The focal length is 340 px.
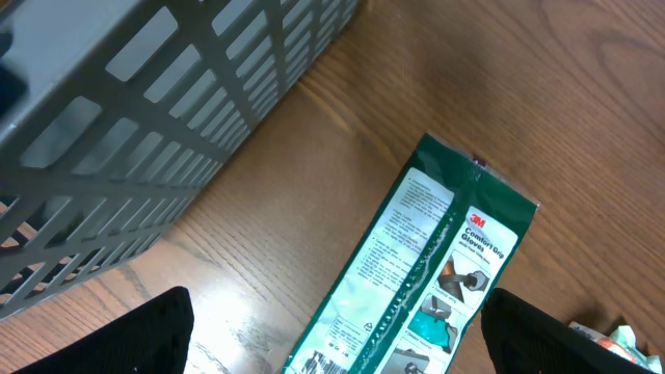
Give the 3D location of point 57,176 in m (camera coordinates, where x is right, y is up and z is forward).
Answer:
(-0.094, 0.004, 0.112)

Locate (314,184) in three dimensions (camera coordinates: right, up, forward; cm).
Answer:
(-2.1, 0.3, 34.0)

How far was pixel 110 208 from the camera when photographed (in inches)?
6.49

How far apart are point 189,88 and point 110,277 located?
26.5cm

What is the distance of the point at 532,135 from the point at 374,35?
199 millimetres

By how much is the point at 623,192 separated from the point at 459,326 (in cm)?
23.0

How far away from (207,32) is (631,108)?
442 mm

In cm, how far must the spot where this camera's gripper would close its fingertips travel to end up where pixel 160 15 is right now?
10.1

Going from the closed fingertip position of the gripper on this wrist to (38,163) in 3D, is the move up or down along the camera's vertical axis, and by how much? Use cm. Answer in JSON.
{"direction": "up", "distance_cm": 4.1}

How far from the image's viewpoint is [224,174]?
1.103 feet

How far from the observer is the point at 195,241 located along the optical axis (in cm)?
32.9

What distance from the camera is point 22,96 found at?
83mm

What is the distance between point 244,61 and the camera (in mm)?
176

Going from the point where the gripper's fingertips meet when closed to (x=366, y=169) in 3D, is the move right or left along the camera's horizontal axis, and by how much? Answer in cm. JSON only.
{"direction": "right", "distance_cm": 3.2}

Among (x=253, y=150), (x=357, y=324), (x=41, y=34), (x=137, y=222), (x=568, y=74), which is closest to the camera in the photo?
(x=41, y=34)

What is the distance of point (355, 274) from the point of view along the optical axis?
32.5 centimetres

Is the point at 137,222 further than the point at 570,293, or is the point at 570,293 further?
the point at 570,293

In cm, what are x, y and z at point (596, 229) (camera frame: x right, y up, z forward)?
(27.4, -4.3, 35.0)

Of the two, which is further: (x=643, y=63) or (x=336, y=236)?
(x=643, y=63)

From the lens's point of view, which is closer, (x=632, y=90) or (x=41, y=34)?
(x=41, y=34)

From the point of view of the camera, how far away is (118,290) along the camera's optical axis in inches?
12.62

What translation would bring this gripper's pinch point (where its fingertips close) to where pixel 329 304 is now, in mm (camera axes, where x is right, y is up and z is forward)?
(-5, -78, 226)

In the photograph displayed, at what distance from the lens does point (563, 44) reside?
36.9 centimetres

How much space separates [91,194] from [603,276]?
44.0cm

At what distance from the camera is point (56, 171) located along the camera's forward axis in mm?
110

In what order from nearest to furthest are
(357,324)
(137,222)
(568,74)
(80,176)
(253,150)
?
(80,176), (137,222), (357,324), (253,150), (568,74)

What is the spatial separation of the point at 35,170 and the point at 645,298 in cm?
49.3
